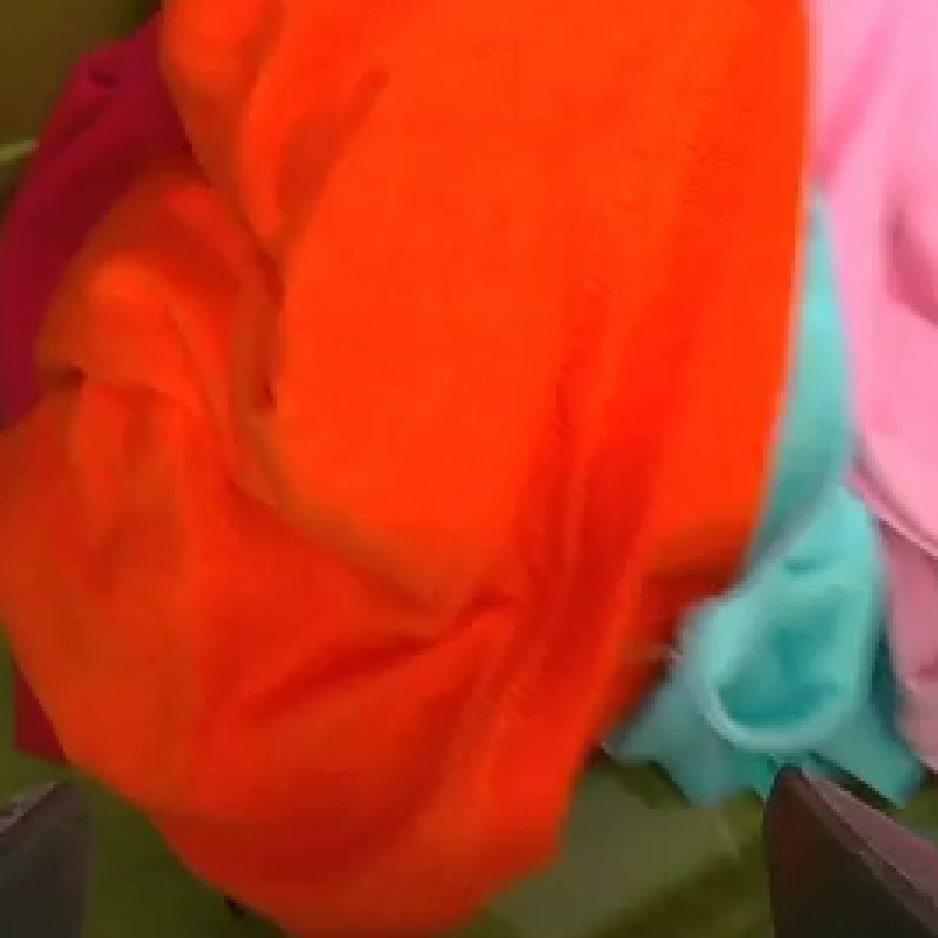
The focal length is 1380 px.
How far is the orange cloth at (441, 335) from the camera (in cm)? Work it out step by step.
Physical size ≈ 14.9 cm
Edge pixels: (120, 204), (765, 467)
Size in the image = √((765 − 120)² + (467 − 204)²) = 697 px
Depth = focal length × physical size / size in the image = 1380 × 14.9 / 697 = 29.5 cm
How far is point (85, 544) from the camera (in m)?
0.300
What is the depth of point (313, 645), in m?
0.304
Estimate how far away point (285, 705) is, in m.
0.306
